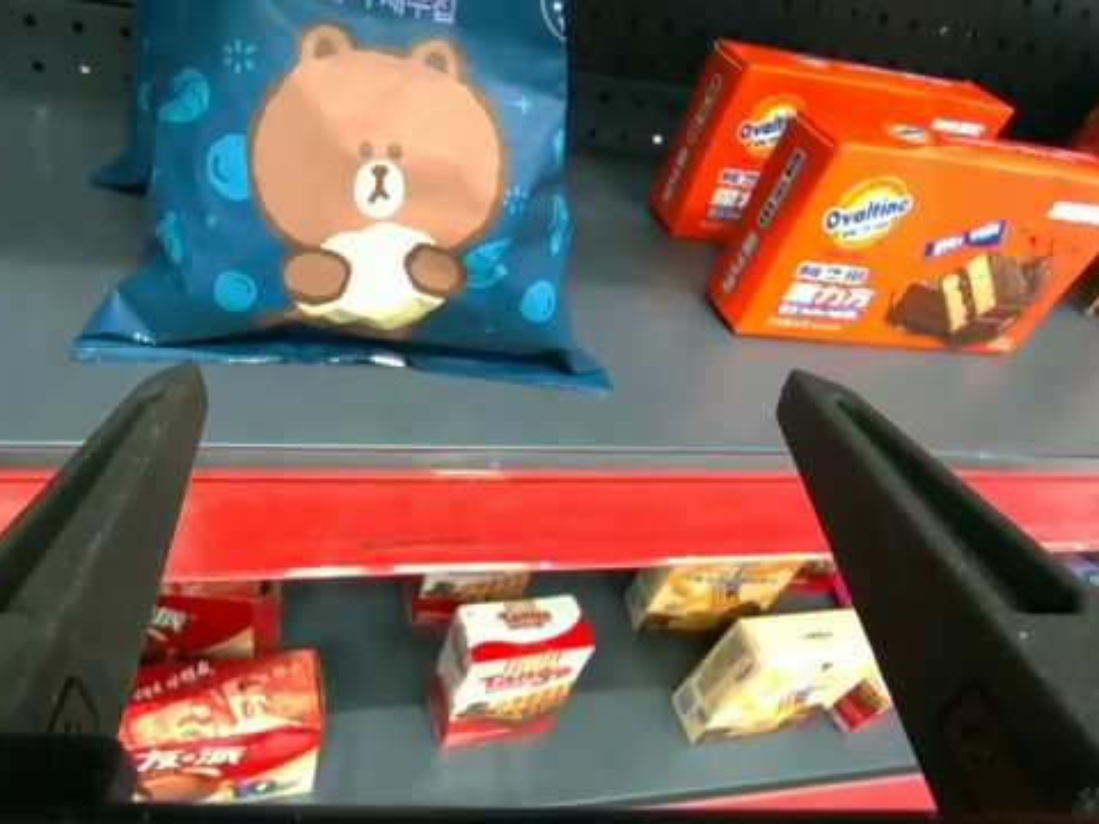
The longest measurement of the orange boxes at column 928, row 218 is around seven inches.
